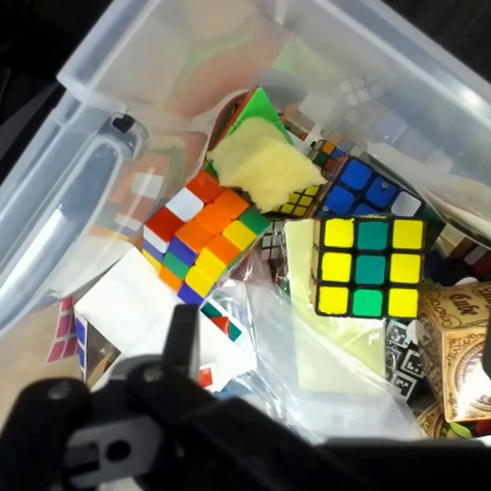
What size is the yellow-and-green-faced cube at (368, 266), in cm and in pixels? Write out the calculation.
Real size ≈ 5.9 cm
Edges: (311, 264), (421, 269)
Size in the image = √((421 - 311)² + (269 - 264)²) = 110 px
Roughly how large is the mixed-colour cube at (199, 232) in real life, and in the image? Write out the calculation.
Real size ≈ 7.7 cm
Edges: (160, 278), (235, 192)
Size in the image = √((235 - 160)² + (278 - 192)²) = 114 px
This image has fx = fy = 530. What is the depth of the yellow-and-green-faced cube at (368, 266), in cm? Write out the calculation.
Depth = focal length × real size / size in the image = 530 × 5.9 / 110 = 28.4 cm
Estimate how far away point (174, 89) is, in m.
0.266
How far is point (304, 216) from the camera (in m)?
0.348
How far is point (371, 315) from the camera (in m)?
0.289
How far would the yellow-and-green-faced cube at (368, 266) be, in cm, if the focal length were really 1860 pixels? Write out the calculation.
Depth = focal length × real size / size in the image = 1860 × 5.9 / 110 = 99.8 cm
